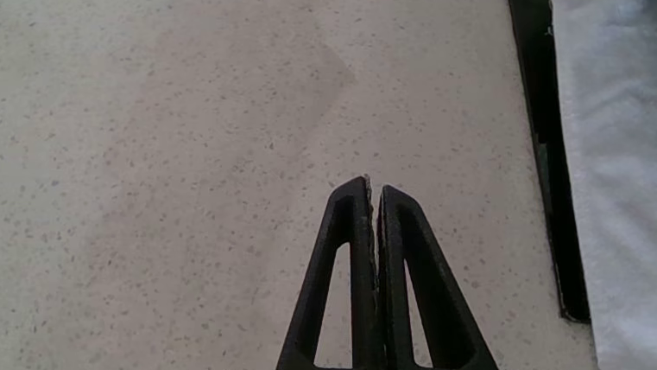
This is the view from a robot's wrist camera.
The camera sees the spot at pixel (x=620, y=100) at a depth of 39.3 centimeters.
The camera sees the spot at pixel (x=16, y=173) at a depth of 34.6 centimeters.
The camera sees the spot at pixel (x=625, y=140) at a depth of 37.4 centimeters.
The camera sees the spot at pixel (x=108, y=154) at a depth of 35.7 centimeters.
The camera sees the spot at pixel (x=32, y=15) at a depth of 42.7 centimeters.
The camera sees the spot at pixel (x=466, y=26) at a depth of 44.8 centimeters.
